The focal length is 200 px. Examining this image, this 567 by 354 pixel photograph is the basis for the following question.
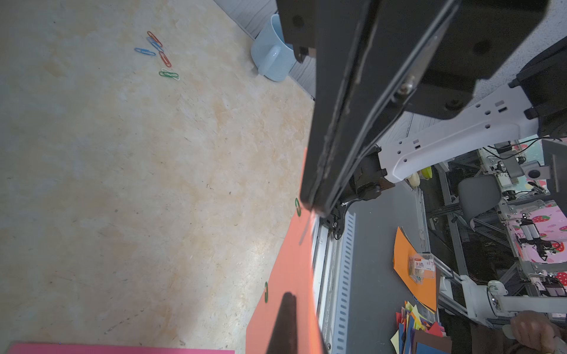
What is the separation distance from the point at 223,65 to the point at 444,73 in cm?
42.5

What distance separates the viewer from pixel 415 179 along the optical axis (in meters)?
0.84

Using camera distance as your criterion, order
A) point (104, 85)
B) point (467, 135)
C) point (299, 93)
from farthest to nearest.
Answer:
point (299, 93) → point (467, 135) → point (104, 85)

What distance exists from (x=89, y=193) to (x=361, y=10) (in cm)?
30.9

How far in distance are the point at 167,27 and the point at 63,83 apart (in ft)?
0.64

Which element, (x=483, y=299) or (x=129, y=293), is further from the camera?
(x=483, y=299)

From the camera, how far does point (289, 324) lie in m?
0.07

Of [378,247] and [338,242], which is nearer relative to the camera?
[338,242]

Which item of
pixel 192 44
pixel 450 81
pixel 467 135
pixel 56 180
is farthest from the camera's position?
pixel 192 44

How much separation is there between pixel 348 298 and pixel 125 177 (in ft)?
1.46

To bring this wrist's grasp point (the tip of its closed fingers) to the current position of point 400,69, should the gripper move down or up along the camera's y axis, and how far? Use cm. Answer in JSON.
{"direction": "up", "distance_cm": 8.1}

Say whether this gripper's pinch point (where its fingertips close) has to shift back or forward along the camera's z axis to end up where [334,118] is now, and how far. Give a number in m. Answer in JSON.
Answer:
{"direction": "back", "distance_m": 0.033}

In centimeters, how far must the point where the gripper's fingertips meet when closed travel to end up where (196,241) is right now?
22.9

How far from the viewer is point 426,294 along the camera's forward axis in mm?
611

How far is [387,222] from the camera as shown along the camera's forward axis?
2.063ft

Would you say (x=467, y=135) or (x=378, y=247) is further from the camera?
(x=378, y=247)

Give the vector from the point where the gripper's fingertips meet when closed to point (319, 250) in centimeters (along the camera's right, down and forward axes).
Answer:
(6.2, 7.4, 32.4)

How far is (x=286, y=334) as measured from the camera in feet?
0.22

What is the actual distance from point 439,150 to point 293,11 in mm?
321

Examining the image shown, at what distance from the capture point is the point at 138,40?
31.6 centimetres

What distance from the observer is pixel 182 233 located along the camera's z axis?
27.3 centimetres

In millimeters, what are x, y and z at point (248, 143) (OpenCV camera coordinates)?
(-82, -80, 389)

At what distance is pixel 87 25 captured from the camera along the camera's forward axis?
279mm

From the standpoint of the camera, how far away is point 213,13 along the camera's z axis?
1.428 feet

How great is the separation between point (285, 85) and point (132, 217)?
0.44 meters

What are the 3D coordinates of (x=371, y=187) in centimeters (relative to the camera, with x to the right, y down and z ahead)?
(16.6, -0.1, 40.7)

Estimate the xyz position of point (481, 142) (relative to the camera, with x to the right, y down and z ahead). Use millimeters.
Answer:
(277, -62, 287)
